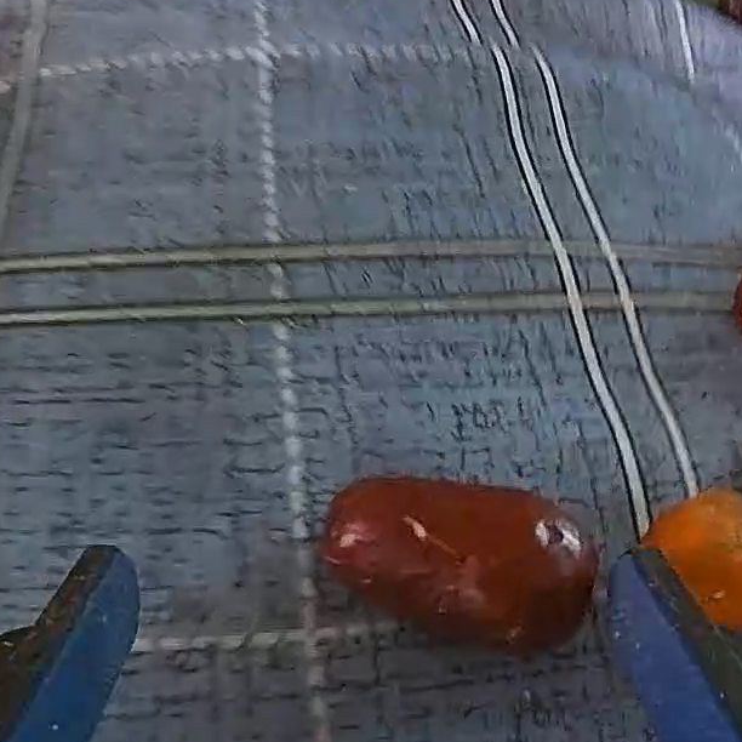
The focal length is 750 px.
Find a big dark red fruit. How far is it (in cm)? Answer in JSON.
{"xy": [463, 564], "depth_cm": 11.3}
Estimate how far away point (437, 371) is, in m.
0.16
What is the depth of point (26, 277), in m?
0.16
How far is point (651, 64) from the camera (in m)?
0.24
